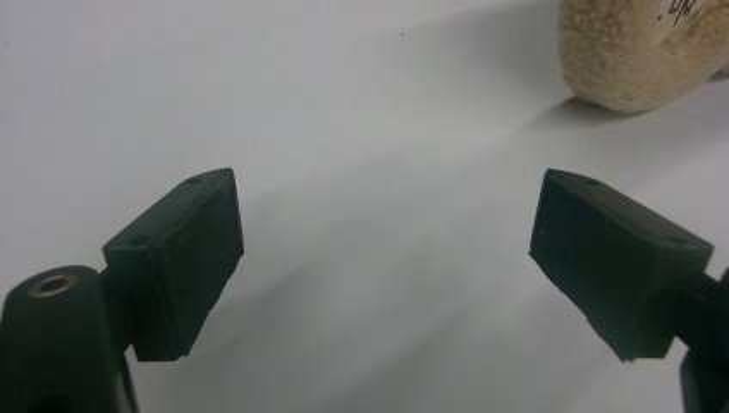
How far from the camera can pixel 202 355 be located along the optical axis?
100mm

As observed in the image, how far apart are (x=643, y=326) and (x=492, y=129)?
0.110 m

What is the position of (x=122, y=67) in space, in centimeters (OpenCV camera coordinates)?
(-10.3, -5.9, 15.7)

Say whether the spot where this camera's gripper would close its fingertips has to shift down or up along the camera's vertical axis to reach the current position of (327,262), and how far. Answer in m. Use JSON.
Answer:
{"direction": "down", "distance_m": 0.022}

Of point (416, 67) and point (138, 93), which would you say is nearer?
point (138, 93)

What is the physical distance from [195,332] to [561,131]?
0.165m

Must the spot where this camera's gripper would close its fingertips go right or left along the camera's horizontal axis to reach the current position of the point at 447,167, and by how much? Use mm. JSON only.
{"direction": "right", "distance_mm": 28}

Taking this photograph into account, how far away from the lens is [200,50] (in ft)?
0.556

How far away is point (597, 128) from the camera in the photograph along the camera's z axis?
0.564ft

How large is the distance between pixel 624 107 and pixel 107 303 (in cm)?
19.6

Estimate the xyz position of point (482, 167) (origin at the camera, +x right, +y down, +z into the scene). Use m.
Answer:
(0.047, -0.016, 0.150)

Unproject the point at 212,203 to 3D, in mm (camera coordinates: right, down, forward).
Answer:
(-35, -1, 85)

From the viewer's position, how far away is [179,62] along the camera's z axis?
163 mm

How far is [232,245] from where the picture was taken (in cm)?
9.4

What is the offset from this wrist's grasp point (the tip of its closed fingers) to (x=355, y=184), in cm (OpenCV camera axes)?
(-0.8, -0.3, 3.0)

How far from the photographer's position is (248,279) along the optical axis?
0.370ft

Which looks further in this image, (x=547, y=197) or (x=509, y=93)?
(x=509, y=93)

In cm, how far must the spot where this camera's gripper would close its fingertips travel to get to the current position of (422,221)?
3.1

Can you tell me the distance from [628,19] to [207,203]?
0.143 metres

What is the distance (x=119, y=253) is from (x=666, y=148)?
21.1cm

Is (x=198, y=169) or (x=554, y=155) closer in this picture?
(x=198, y=169)

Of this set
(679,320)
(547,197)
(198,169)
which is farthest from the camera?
(198,169)

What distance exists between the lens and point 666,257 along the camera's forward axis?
0.214 feet

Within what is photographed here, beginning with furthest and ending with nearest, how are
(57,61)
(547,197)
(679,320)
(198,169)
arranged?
(57,61), (198,169), (547,197), (679,320)

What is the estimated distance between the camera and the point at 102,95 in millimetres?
147

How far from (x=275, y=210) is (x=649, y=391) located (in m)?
0.127

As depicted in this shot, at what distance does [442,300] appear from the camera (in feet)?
0.383
